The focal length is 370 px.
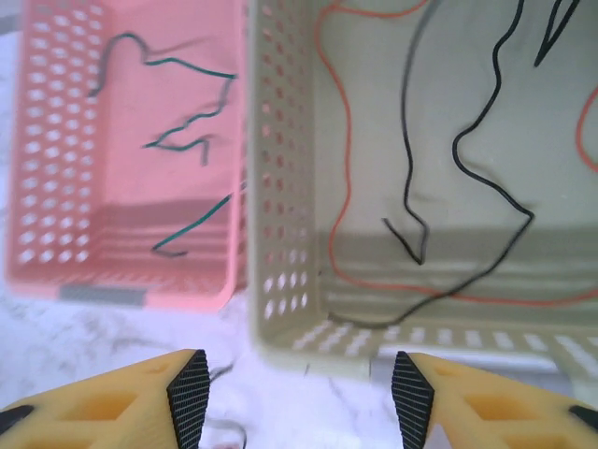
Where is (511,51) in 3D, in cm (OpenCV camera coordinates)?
(13.3, -11.0, 22.9)

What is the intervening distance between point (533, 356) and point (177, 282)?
0.734 ft

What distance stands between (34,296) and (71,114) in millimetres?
166

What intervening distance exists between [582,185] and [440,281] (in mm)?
97

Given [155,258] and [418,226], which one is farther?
[155,258]

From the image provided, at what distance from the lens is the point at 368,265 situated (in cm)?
25.6

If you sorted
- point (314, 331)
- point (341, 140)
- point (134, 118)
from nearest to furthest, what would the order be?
point (314, 331), point (341, 140), point (134, 118)

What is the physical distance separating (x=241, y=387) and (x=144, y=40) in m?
0.328

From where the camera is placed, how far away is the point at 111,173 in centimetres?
35.7

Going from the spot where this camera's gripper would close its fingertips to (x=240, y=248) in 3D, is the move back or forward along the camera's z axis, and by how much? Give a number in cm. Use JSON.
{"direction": "forward", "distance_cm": 11.3}

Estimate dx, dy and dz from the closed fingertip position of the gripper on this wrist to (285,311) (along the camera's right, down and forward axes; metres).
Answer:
(-0.009, 0.016, 0.133)

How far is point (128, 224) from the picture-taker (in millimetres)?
345

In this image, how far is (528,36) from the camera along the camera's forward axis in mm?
226

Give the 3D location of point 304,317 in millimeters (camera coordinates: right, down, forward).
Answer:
(3, 60, 247)

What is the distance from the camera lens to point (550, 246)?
21.5cm

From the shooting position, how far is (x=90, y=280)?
0.937 ft

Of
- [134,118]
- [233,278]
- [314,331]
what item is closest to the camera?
[233,278]

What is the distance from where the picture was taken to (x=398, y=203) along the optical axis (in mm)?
251

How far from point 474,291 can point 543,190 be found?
7.3 centimetres

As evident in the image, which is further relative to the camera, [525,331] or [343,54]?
[343,54]

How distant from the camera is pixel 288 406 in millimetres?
275

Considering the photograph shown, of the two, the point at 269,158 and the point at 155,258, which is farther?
the point at 155,258

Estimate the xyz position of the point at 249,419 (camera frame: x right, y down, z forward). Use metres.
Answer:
(-0.039, 0.150, 0.287)

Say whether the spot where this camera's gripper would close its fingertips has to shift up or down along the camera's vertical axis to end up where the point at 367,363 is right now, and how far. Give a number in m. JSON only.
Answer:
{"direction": "down", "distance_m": 0.028}

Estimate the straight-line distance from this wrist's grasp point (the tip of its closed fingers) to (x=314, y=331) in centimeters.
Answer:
13.8

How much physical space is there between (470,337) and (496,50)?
179mm

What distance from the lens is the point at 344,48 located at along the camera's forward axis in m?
0.273
